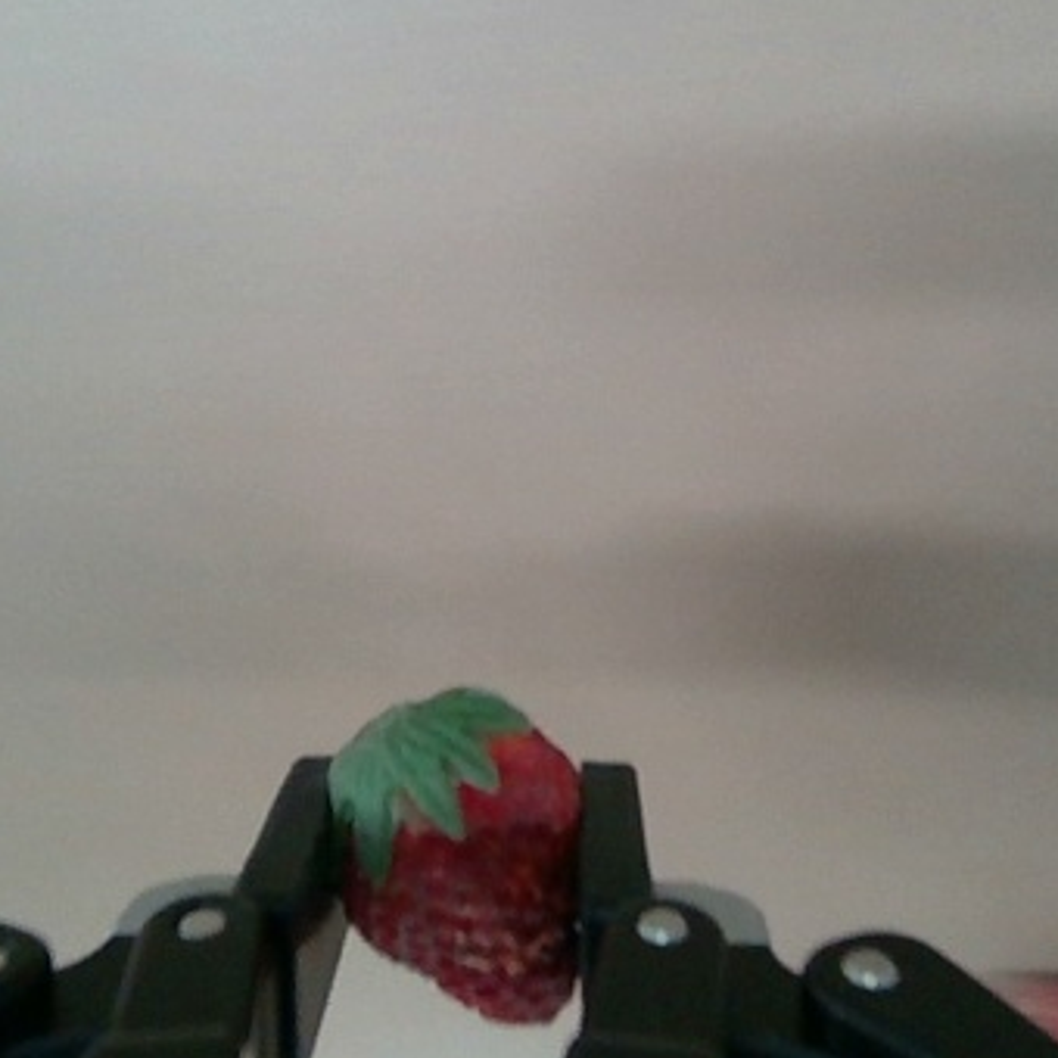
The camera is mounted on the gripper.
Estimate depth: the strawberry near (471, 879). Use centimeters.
About 13.3 cm
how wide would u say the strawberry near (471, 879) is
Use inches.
About 1.0 in
